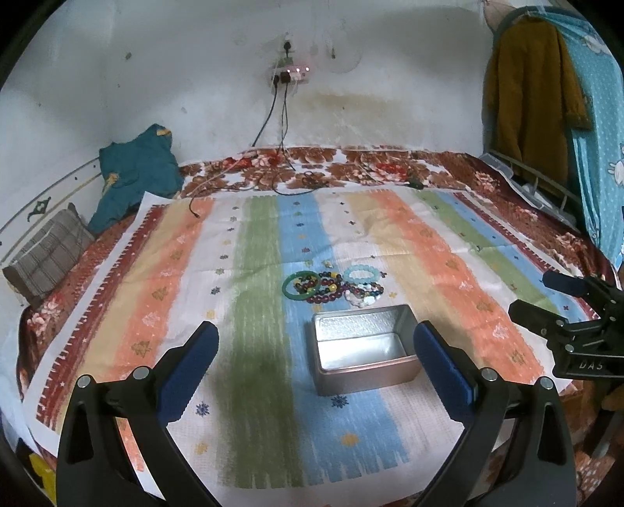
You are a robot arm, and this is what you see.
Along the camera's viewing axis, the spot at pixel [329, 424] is 24 centimetres out.
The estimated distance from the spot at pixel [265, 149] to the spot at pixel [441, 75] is 102 centimetres.
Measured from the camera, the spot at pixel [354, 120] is 101 centimetres away.
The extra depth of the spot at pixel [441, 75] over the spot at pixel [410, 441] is 66 centimetres.
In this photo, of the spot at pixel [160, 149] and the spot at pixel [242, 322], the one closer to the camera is the spot at pixel [242, 322].
